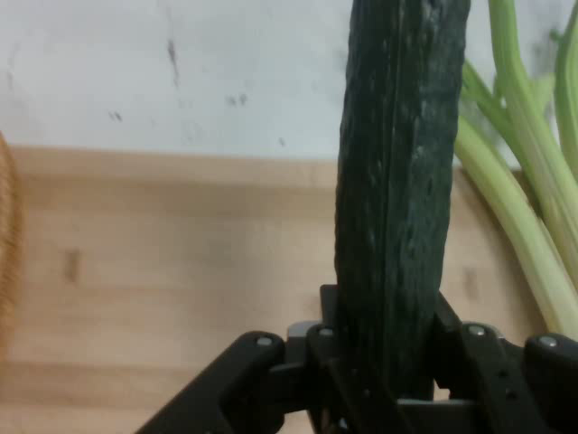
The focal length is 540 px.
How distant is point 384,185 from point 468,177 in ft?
0.76

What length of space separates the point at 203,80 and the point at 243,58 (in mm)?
34

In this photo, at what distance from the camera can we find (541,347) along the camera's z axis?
134 millimetres

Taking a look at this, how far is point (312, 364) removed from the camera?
0.13 m

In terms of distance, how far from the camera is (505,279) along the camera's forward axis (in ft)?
1.06

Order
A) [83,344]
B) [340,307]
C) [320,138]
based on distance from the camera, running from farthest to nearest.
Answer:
[320,138]
[83,344]
[340,307]

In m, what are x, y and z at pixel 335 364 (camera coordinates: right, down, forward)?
(0.010, 0.031, 0.114)

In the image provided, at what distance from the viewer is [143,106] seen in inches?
15.07

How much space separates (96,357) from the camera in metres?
0.31

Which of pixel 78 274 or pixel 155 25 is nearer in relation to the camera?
pixel 78 274

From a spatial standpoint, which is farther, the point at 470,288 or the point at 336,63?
the point at 336,63

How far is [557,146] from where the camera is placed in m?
0.33

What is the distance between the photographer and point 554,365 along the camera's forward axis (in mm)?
129

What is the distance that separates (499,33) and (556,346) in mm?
278

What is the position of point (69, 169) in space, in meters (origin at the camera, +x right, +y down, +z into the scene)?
(-0.138, -0.029, 0.346)

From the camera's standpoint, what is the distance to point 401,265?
14.0 cm

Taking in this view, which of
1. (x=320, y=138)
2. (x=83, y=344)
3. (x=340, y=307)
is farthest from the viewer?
(x=320, y=138)

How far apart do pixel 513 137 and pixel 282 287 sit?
0.17 metres

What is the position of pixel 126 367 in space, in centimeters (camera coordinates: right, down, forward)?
(-9.1, 8.4, 30.7)

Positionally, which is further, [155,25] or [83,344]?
[155,25]

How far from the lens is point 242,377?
0.12 m

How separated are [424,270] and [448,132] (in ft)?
0.12

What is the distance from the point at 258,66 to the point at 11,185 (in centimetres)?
18.6
